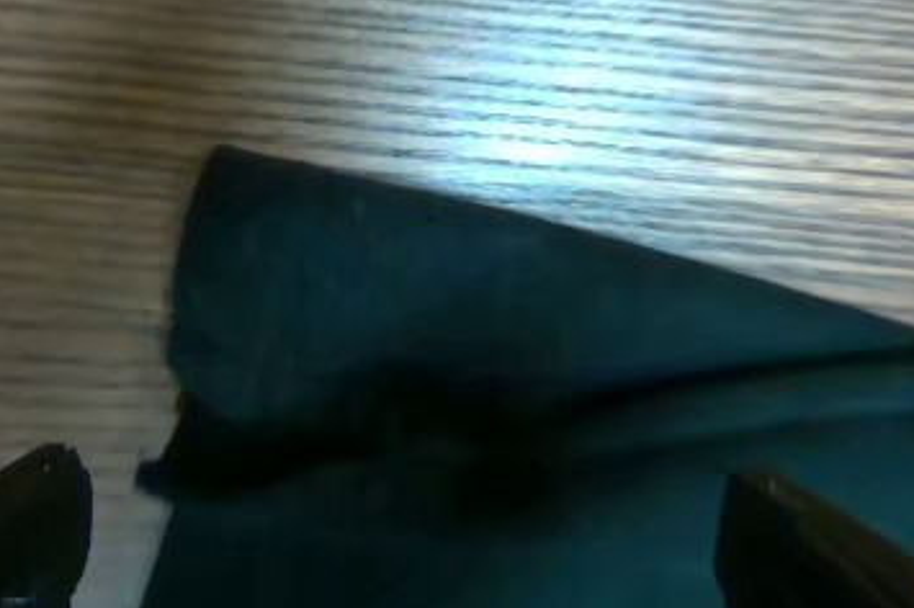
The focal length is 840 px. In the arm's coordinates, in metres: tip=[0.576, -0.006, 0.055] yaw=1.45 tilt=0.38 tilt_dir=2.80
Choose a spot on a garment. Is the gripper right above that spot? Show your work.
Garment: pixel (490, 387)
Going straight down, the gripper lands at: (378, 364)
Offset right in the picture: about 0.020 m
Offset up in the picture: about -0.004 m
Picture right, in the arm's axes = (cos(yaw), sin(yaw)) = (cos(1.45), sin(1.45)) = (0.121, 0.993)
Picture up, in the arm's axes = (-sin(yaw), cos(yaw)) = (-0.993, 0.121)
Move = offset right * picture right + offset up * picture up = 0.020 * (0.121, 0.993) + (-0.004) * (-0.993, 0.121) = (0.006, 0.019) m
Goal = tip + move = (0.576, -0.006) + (0.006, 0.019) = (0.582, 0.013) m
Distance to move = sqrt(0.006^2 + 0.019^2) = 0.01992 m
Lined up (within 0.02 m)? 0.01992 < 0.02, so yes
